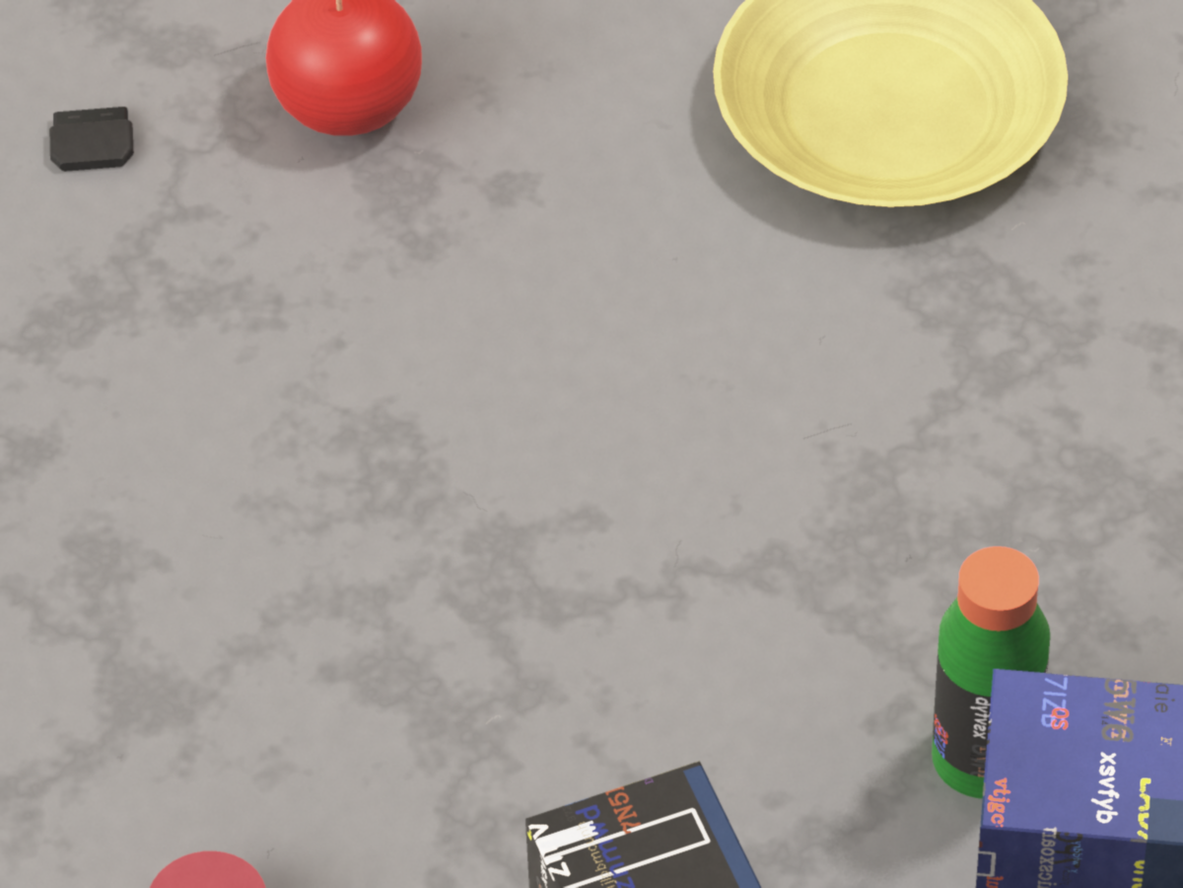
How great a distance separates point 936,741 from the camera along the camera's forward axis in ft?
6.185

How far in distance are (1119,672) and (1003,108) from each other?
0.988 ft

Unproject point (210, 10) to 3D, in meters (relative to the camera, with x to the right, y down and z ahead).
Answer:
(-0.171, -0.195, 2.165)

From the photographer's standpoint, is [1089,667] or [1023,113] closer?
[1089,667]

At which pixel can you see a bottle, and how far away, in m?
(977,646), 1.821 m

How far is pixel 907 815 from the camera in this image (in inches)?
74.22

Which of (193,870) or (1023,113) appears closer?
(193,870)

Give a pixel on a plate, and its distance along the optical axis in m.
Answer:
(890,93), 2.119 m

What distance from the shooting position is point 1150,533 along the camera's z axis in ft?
6.461

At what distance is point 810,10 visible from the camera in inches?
84.21

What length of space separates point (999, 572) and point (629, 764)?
0.183m

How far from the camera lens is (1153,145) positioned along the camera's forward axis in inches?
82.76

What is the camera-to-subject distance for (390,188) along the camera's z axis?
6.876 feet

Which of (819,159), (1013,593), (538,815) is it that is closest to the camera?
(538,815)

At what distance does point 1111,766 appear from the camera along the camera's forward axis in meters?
1.649

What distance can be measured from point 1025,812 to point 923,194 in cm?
48.3

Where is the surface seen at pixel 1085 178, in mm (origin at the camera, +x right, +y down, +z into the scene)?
(215, -115, 2091)

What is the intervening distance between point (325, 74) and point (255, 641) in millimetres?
270

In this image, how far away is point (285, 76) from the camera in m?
2.080
